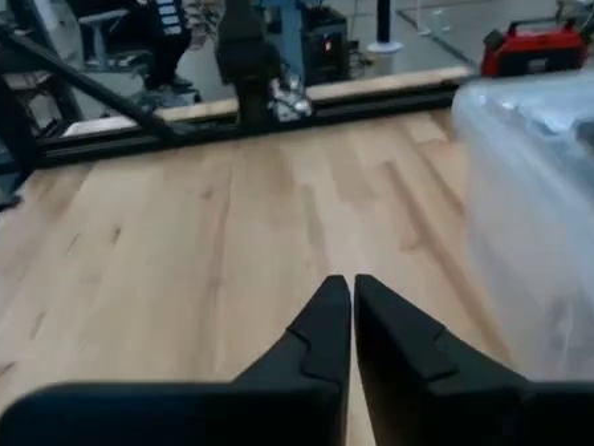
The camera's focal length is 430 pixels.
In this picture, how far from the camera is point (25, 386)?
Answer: ~35.0 centimeters.
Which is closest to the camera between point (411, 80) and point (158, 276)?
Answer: Point (158, 276).
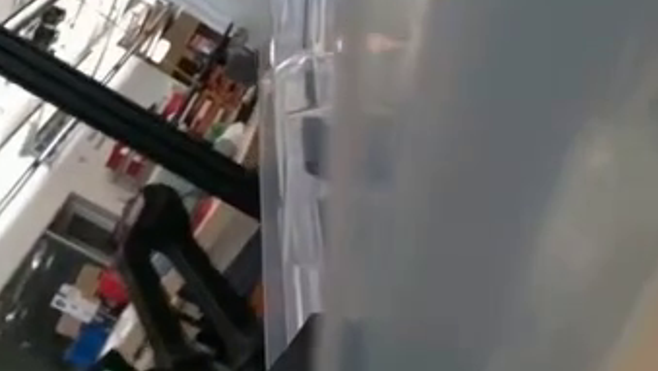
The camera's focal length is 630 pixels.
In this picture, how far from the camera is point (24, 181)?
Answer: ~394.0 centimeters.
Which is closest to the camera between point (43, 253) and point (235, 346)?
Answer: Point (235, 346).
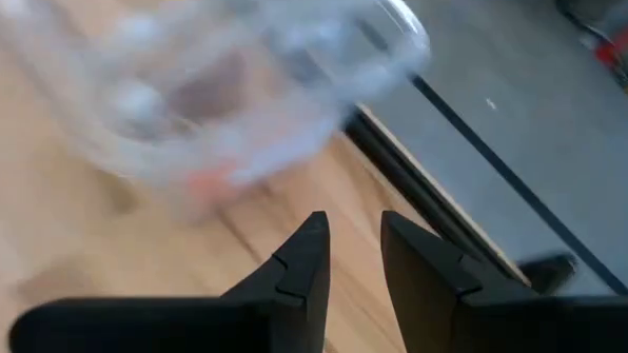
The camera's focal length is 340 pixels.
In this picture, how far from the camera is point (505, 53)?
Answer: ~198.7 centimeters.
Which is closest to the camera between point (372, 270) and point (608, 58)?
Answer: Point (372, 270).
